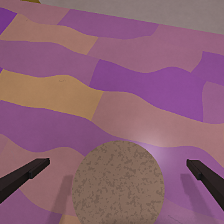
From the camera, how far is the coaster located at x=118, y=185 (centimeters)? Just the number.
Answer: 17.9
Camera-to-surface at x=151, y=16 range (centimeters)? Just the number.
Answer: 145.9
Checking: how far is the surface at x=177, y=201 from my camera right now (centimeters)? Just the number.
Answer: 16.5
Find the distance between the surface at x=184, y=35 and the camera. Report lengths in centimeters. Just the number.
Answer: 23.5
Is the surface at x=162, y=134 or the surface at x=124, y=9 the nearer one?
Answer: surface at x=162, y=134
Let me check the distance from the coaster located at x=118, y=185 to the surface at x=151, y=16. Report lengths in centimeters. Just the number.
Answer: 160.0
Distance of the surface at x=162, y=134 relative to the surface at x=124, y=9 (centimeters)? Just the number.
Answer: 166.7
